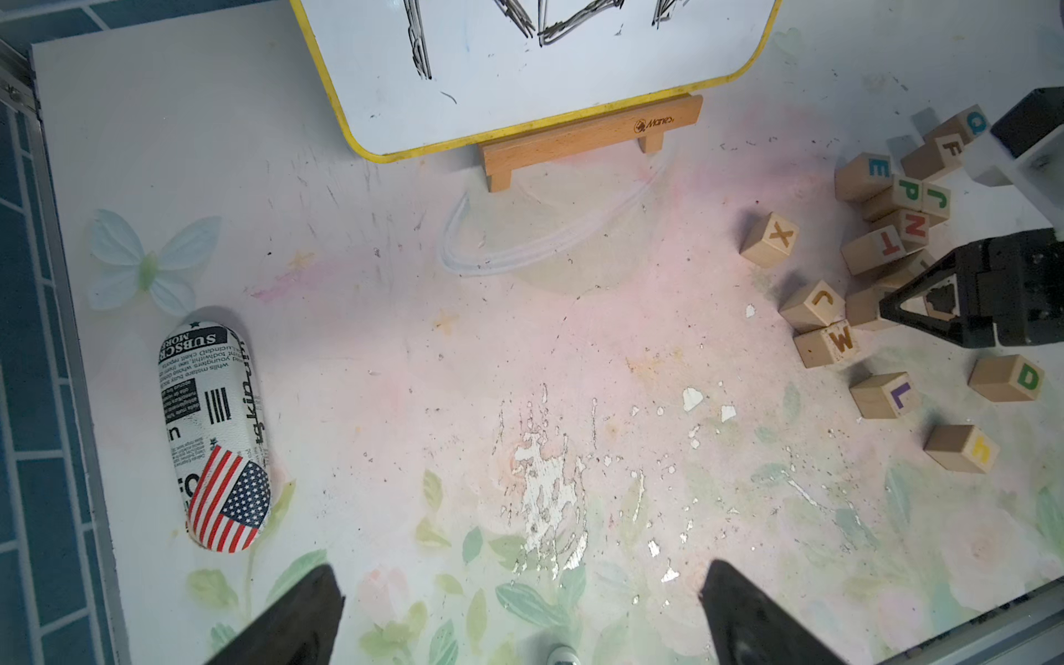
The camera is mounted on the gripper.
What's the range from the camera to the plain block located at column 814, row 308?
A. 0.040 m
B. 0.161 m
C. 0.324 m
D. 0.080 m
C. 0.324 m
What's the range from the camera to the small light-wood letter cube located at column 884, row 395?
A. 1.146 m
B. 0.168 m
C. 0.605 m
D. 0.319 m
D. 0.319 m
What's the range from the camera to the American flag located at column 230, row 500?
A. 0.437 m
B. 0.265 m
B. 0.265 m
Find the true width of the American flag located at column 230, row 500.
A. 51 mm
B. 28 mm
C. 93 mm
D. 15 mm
A. 51 mm
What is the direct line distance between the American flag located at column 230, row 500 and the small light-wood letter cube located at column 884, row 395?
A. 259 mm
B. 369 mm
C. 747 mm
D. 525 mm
D. 525 mm
